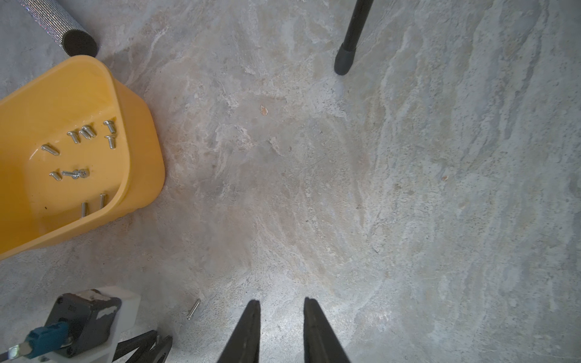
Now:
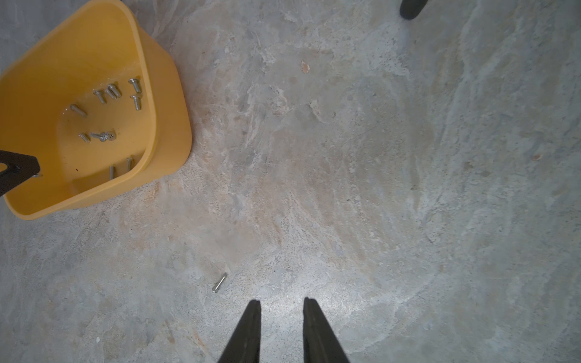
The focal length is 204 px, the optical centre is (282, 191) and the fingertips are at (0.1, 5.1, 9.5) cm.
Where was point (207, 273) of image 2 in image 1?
[181, 301]
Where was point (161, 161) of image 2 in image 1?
[135, 196]
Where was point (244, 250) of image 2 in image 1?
[216, 275]
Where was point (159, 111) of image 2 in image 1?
[133, 152]
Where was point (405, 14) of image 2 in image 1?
[339, 71]
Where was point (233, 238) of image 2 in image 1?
[206, 264]
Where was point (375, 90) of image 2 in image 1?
[321, 129]
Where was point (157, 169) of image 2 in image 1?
[131, 203]
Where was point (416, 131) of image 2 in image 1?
[355, 161]
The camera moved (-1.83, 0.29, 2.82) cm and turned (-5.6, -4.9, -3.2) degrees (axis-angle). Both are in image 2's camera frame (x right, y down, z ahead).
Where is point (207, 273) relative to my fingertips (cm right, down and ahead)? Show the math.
Match in image 1: (181, 301)
Lens distortion: small
Without the rotation = (181, 301) rotated by (5.6, 4.9, 3.2) degrees = (201, 268)
Parallax in x = 201 - 207 = -6 px, too small to triangulate
Depth: about 24.8 cm
Right of the camera: about -9.0 cm
Down from the camera: about 9.3 cm
Offset = (right, down, depth) - fingertips = (-9.0, 9.3, 24.8) - (0.1, 5.1, 9.5) = (-9.1, 4.2, 15.3) cm
Would the fingertips close on that exact spot? no
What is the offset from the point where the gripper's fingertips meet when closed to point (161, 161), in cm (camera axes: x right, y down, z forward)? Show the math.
Match in image 1: (135, 196)
Lens distortion: small
Without the rotation = (135, 196) rotated by (5.6, 4.9, 3.2) degrees = (160, 169)
Parallax in y = 169 - 161 = 8 px, too small to triangulate
Depth: about 20.3 cm
Right of the camera: about -12.0 cm
Down from the camera: about -2.8 cm
Offset = (right, down, depth) - fingertips = (-12.0, -2.8, 20.3) - (0.1, 5.1, 9.5) = (-12.1, -7.9, 10.8) cm
Would the fingertips close on that exact spot? no
